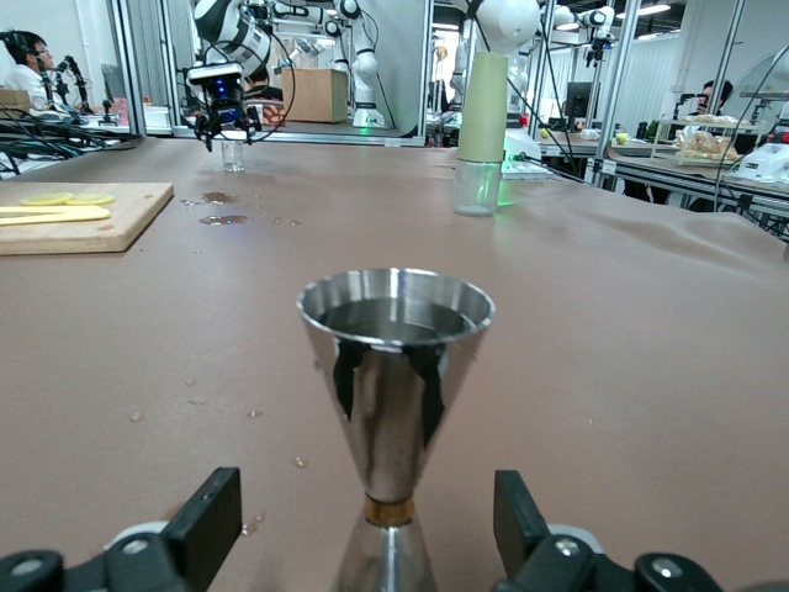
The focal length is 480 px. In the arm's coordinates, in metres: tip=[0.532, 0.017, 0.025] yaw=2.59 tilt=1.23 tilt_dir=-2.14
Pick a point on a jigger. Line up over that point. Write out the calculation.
Jigger: at (395, 408)
Where the gripper would land: (368, 481)
Offset right in the image ≈ 0.008 m
Offset up in the image ≈ -0.036 m (as if seen from straight overhead; perspective puts the point's pixel above the landing spot)
Image right, in the arm's axes = (cos(yaw), sin(yaw)) = (cos(2.59), sin(2.59)) = (-0.852, 0.524)
Image up, in the arm's axes = (-sin(yaw), cos(yaw)) = (-0.524, -0.852)
Move = offset right * image right + offset up * image up = 0.008 * (-0.852, 0.524) + (-0.036) * (-0.524, -0.852) = (0.012, 0.035) m
Target = tip + move = (0.532, 0.017) + (0.012, 0.035) = (0.544, 0.052) m
Length of the move = sqrt(0.012^2 + 0.035^2) = 0.037 m
Already lined up (within 0.02 m)? 0.037 >= 0.02, so no
